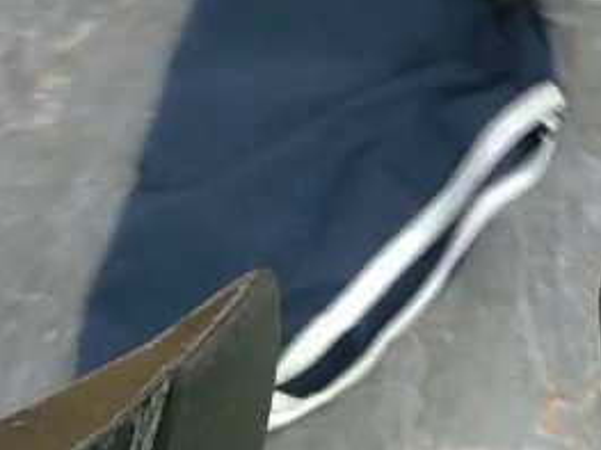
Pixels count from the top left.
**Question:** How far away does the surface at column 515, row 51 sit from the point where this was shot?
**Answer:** Roughly 32.7 centimeters.

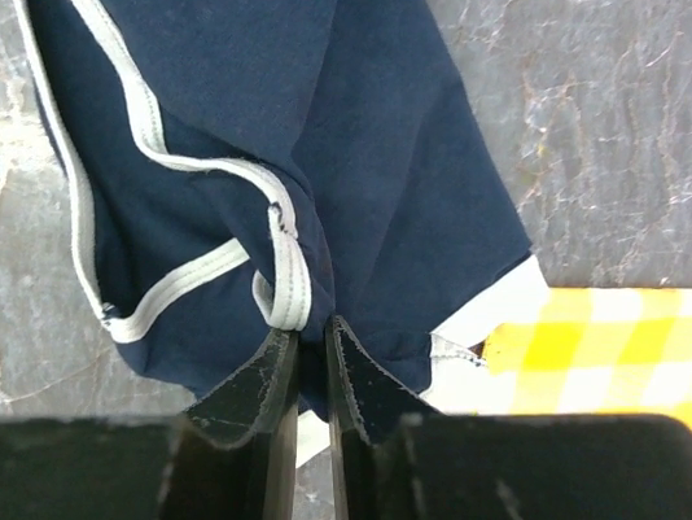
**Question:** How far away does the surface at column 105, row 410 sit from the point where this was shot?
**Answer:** Roughly 17.9 centimeters.

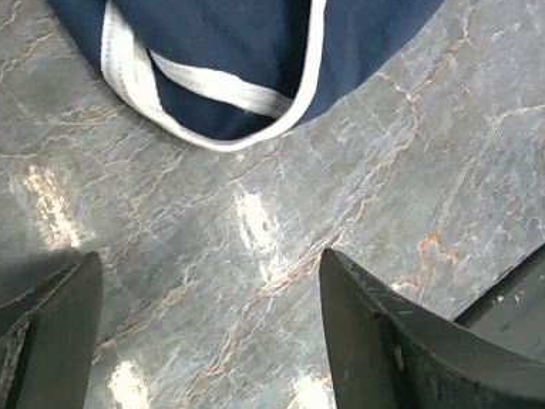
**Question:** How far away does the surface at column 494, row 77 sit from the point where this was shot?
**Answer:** Roughly 27.8 centimeters.

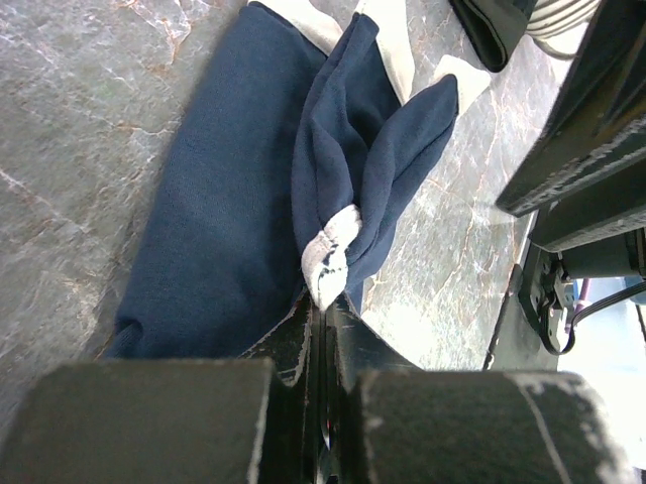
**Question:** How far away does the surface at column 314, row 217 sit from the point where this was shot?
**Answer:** Roughly 11.9 centimeters.

